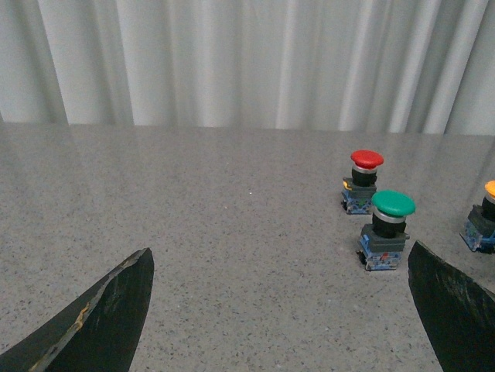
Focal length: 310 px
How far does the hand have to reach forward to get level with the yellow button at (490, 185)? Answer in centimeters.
19.1 cm in the pointing direction.
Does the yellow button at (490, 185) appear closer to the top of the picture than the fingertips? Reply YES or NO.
YES.
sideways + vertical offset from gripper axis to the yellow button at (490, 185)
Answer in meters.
To line the gripper up with the yellow button at (490, 185) in its own frame, it should move 0.236 m to the right and 0.083 m down.
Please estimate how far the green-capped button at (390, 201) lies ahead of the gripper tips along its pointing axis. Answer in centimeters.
Roughly 15.7 cm.
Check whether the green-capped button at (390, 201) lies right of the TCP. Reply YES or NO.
YES
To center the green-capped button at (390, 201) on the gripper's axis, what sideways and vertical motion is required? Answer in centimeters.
It's 12.1 cm to the right and 8.2 cm down in the gripper's frame.
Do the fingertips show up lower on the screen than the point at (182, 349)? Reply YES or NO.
NO.
